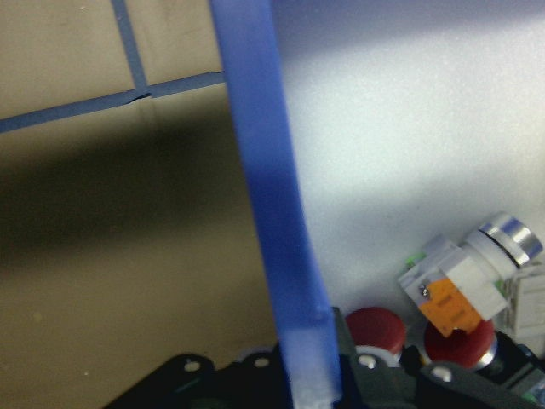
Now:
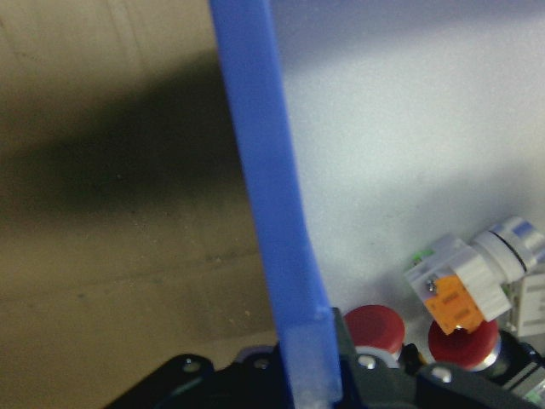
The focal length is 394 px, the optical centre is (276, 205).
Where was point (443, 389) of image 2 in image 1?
on the gripper
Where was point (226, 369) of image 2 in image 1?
on the gripper
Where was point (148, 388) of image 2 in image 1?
on the gripper
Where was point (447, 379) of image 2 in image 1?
on the gripper
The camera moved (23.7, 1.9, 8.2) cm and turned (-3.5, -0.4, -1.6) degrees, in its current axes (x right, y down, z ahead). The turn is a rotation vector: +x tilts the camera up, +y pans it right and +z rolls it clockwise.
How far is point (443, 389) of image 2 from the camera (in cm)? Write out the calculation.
Match in image 1: it moves with the camera, so can't triangulate
Depth: about 9.8 cm
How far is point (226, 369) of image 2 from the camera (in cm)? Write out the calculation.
Match in image 1: it moves with the camera, so can't triangulate
Depth: about 11.0 cm
